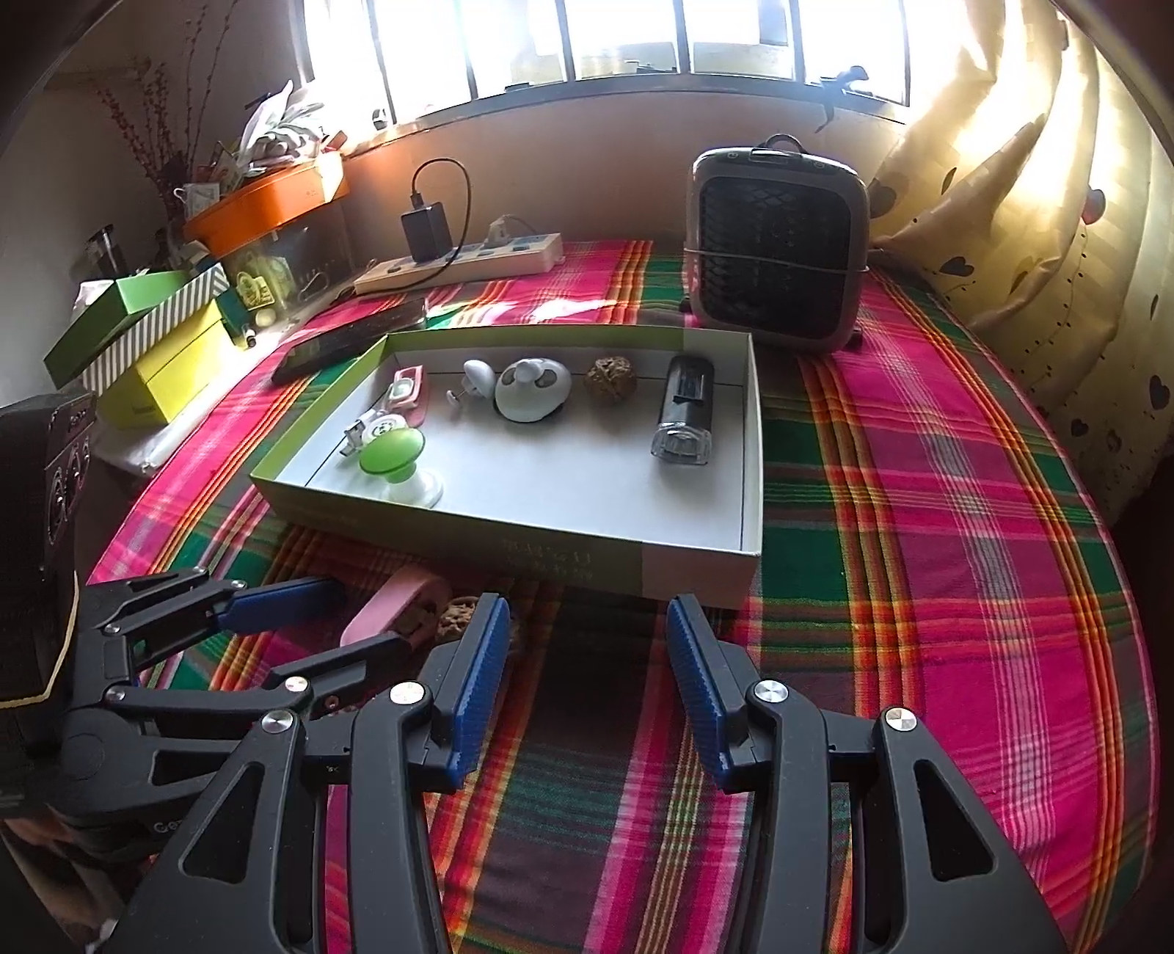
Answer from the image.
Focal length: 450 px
<question>In the picture, is the walnut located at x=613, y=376 further left or further right than the plaid cloth located at x=939, y=561?</question>
<answer>Left</answer>
<question>Taking the box located at x=569, y=498 as reference, does the plaid cloth located at x=939, y=561 lie to the right or left of it in the picture?</question>
<answer>Right</answer>
<question>To reach the plaid cloth located at x=939, y=561, which is stationary, would the walnut move closer to the camera or farther from the camera?</question>
<answer>Closer</answer>
<question>Using the walnut as the origin, is the plaid cloth located at x=939, y=561 up or down along the image's vertical axis?</question>
<answer>Down</answer>
<question>Is the walnut narrow enough to go between the gripper's fingers at their full opening of 1.4 cm? Return a boolean.</question>
<answer>False</answer>
